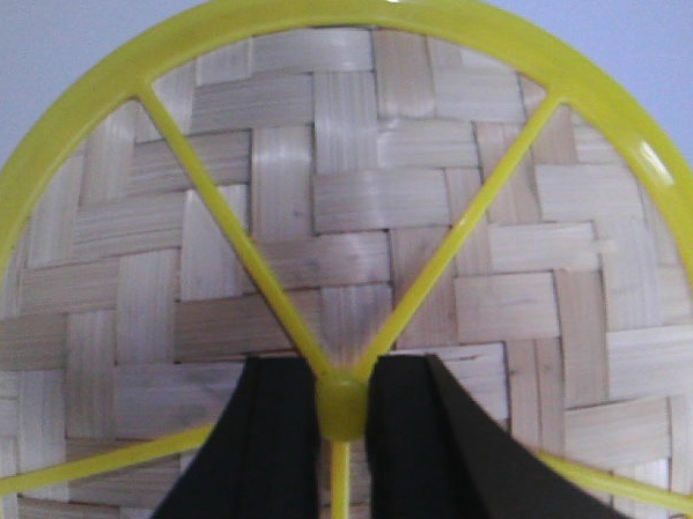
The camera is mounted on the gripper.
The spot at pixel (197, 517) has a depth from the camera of 7.2 cm.
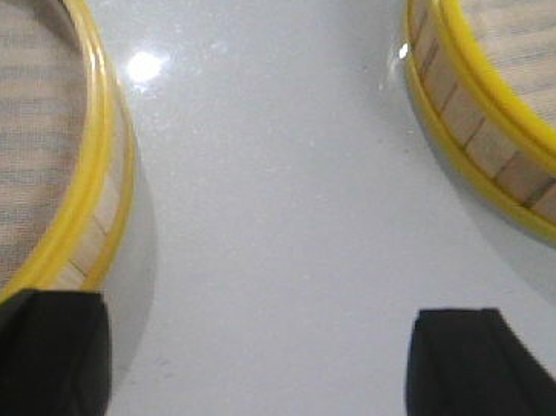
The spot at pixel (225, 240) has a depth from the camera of 32.5 cm.
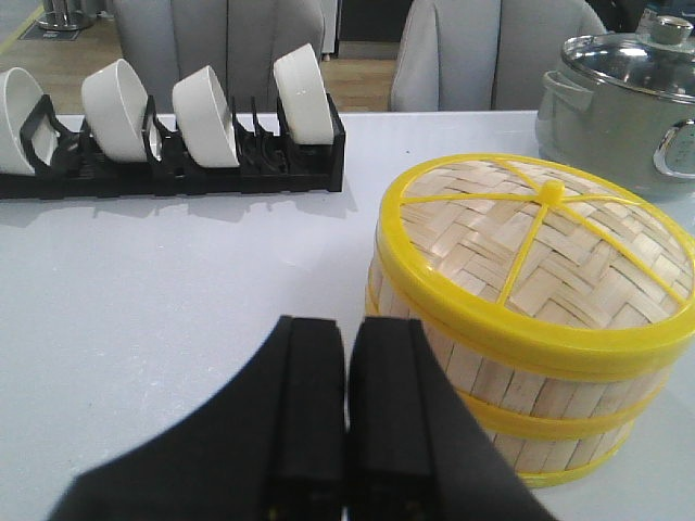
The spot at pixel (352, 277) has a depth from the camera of 52.8 cm.
